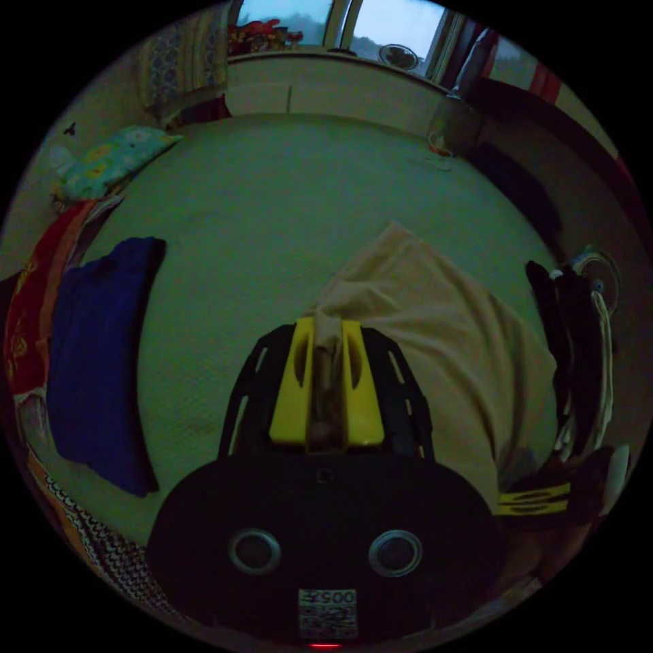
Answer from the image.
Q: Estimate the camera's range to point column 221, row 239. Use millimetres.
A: 360 millimetres.
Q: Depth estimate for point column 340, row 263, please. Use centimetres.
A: 37.3 centimetres.
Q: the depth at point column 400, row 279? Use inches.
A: 14.6 inches.
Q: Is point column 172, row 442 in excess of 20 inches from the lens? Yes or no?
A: No.
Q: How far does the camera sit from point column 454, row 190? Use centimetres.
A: 65.4 centimetres.
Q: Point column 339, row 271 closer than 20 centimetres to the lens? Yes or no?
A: No.
